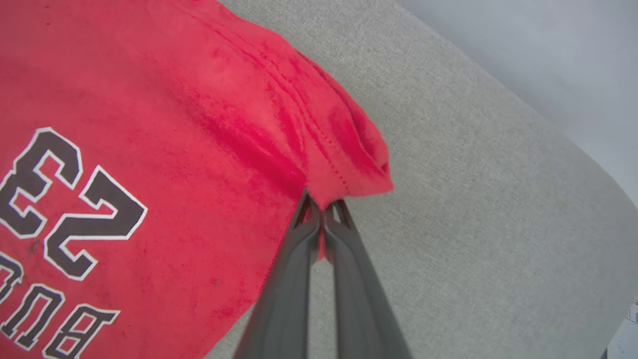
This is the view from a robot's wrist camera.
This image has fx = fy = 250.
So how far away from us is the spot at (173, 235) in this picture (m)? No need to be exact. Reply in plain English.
The depth of the spot at (173, 235) is 0.17 m.
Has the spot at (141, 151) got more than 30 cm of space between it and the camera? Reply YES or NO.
NO
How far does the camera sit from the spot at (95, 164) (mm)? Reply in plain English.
Along the camera's viewing axis, the spot at (95, 164) is 165 mm out.
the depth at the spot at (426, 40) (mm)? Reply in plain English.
Measured from the camera, the spot at (426, 40) is 196 mm away.
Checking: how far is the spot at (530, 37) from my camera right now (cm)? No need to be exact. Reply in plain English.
The spot at (530, 37) lies at roughly 30 cm from the camera.
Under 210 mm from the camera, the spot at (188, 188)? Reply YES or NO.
YES
